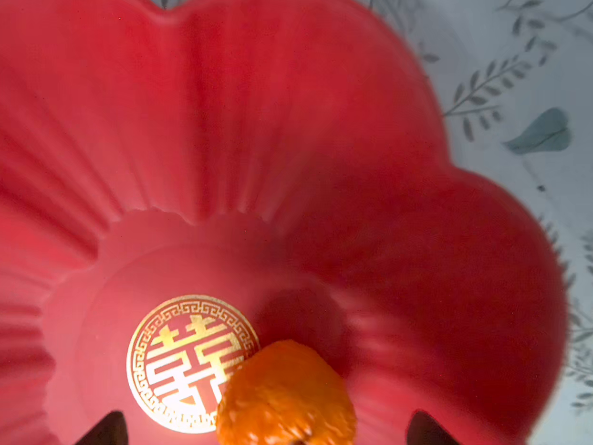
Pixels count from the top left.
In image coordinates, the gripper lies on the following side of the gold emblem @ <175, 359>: right.
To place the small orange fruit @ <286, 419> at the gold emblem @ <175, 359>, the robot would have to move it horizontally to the left in the image.
